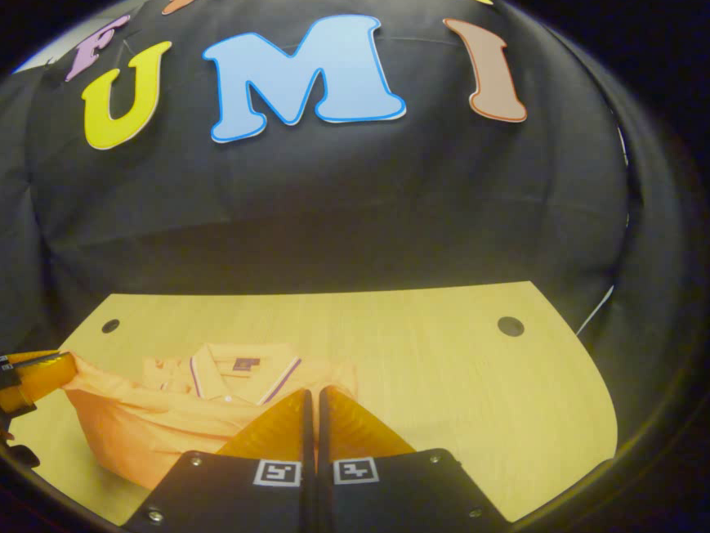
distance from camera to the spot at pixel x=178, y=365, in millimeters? 311
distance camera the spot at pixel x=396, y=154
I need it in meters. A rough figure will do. 0.39
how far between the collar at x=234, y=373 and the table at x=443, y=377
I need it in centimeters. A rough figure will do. 29
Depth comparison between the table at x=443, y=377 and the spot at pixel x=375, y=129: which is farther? spot at pixel x=375, y=129
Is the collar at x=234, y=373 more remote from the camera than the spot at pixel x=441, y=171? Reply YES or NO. NO.
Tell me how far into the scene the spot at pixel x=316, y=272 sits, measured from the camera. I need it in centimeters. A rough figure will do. 49
